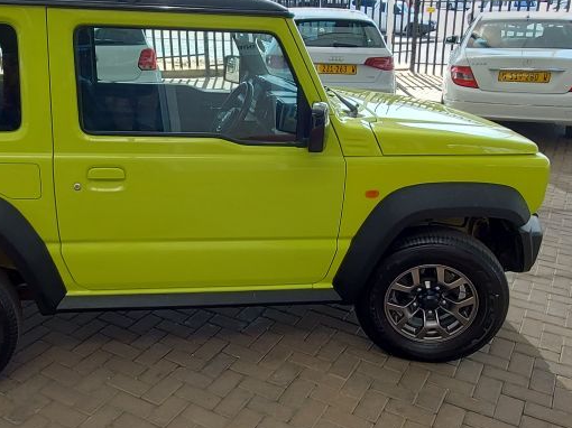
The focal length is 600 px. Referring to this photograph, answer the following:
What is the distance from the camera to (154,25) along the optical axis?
269cm

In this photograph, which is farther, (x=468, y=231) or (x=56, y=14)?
(x=468, y=231)

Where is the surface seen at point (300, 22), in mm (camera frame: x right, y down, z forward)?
(168, -2500, 7945)

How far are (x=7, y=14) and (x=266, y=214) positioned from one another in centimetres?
150

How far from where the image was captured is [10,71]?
8.56ft

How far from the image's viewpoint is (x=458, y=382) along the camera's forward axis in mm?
3297

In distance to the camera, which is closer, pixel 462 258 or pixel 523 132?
pixel 462 258

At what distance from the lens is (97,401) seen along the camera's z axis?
9.64 ft

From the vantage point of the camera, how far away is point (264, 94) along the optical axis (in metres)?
2.95

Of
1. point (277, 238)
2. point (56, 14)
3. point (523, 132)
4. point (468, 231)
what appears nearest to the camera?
point (56, 14)

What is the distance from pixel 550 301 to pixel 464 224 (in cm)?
109

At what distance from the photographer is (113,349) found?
133 inches

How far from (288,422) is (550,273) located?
8.71 ft

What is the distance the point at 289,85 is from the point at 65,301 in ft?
5.16

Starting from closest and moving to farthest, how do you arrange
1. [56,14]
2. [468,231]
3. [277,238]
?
[56,14], [277,238], [468,231]

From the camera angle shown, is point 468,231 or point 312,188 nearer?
point 312,188

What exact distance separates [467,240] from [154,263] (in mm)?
1651

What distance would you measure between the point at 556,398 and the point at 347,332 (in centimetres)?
115

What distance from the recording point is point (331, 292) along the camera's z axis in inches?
129

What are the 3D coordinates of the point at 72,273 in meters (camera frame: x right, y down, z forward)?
(-1.08, 0.30, 2.92)

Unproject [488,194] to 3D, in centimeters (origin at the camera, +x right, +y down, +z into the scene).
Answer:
(103, -10, 321)

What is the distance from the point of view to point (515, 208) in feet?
10.6

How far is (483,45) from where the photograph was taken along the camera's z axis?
824cm
